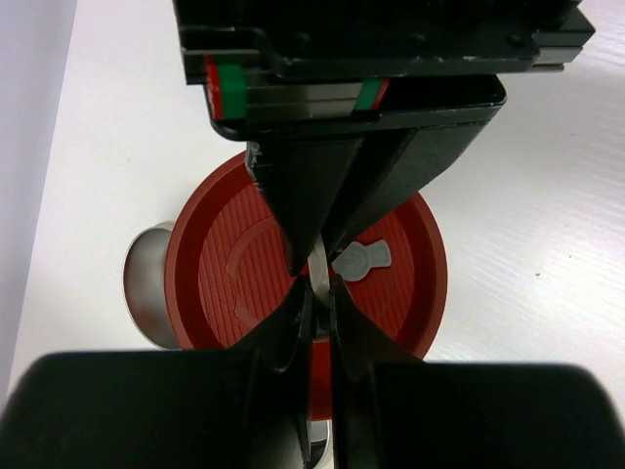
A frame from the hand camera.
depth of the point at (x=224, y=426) 3cm
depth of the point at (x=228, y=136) 6cm
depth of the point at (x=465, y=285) 26cm
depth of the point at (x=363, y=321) 10cm
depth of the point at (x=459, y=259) 26cm
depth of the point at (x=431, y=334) 15cm
